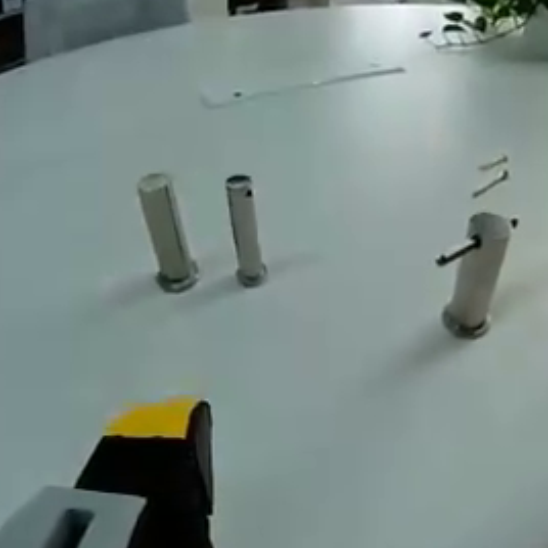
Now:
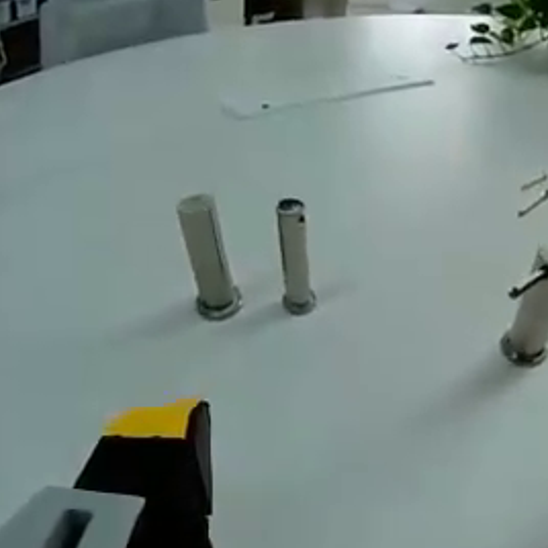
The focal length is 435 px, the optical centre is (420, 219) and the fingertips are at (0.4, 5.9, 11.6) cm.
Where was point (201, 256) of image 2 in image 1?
[160, 232]
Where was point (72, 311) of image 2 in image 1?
[45, 290]
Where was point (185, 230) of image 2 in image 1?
[144, 207]
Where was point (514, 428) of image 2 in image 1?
[452, 397]
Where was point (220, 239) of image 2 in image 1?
[177, 215]
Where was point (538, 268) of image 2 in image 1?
[470, 238]
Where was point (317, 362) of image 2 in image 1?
[266, 332]
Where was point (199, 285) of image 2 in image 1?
[159, 260]
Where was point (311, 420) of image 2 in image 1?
[258, 385]
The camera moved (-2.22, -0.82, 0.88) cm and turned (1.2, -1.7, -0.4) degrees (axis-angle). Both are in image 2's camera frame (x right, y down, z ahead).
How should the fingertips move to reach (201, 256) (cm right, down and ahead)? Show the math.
Same point in image 1: (160, 232)
Lens distortion: too large to triangulate
Estimated depth: about 19.1 cm
Right of the camera: about -10.6 cm
Down from the camera: about 1.8 cm
Offset = (right, down, depth) - fingertips = (-10.6, 1.8, 19.1) - (0.4, 5.9, 11.6) = (-11.0, -4.1, 7.5) cm
Between the fingers? no
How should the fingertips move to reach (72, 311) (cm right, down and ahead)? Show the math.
Same point in image 1: (45, 290)
Lens distortion: too large to triangulate
Estimated depth: about 18.7 cm
Right of the camera: about -20.1 cm
Down from the camera: about 5.4 cm
Offset = (right, down, depth) - fingertips = (-20.1, 5.4, 18.7) - (0.4, 5.9, 11.6) = (-20.5, -0.5, 7.1) cm
Between the fingers? no
